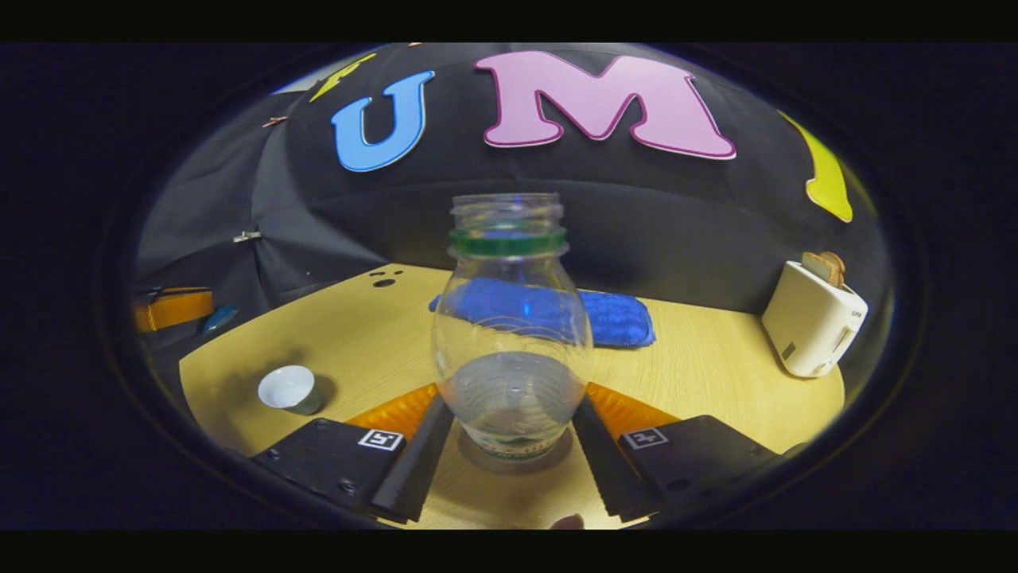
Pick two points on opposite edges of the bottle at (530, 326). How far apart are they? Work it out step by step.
Actual size ≈ 6.2 cm
Endpoints: (432, 329), (589, 325)
Apparent size = √((589 - 432)² + (329 - 325)²) = 157 px
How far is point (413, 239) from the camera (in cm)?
50.7
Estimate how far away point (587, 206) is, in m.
0.334
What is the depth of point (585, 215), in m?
0.346
